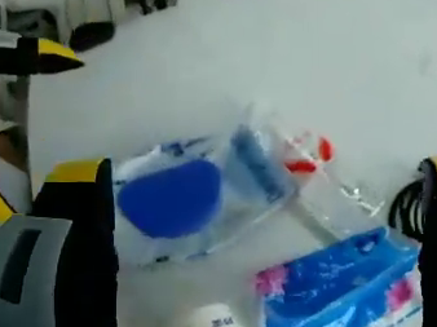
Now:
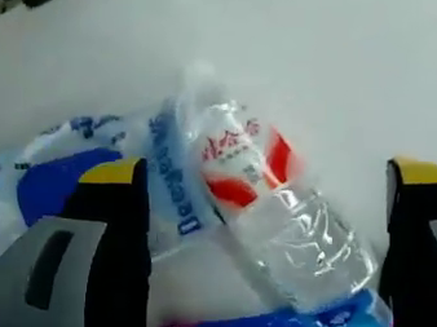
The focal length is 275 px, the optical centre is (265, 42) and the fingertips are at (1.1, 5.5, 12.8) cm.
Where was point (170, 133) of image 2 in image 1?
[249, 146]
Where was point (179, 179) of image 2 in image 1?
[262, 170]
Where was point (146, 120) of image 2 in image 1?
[228, 139]
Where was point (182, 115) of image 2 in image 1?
[256, 134]
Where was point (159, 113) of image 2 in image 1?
[236, 133]
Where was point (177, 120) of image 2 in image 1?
[253, 137]
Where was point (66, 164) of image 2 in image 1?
[163, 178]
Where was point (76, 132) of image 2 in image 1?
[167, 152]
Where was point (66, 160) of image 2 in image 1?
[161, 175]
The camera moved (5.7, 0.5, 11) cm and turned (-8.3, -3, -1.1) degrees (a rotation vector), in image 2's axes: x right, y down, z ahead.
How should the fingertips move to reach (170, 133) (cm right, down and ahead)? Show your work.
In image 1: (249, 146)
Lens distortion: too large to triangulate
Depth: about 15.6 cm
Right of the camera: about -5.9 cm
Down from the camera: about 5.6 cm
Offset = (right, down, depth) - fingertips = (-5.9, 5.6, 15.6) - (1.1, 5.5, 12.8) = (-7.0, 0.1, 2.8) cm
Is that point where the fingertips would close? no
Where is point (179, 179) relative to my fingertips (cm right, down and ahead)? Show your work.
In image 1: (262, 170)
Lens distortion: too large to triangulate
Depth: about 13.3 cm
Right of the camera: about -4.8 cm
Down from the camera: about 7.5 cm
Offset = (right, down, depth) - fingertips = (-4.8, 7.5, 13.3) - (1.1, 5.5, 12.8) = (-5.9, 2.0, 0.5) cm
Is that point where the fingertips would close? no
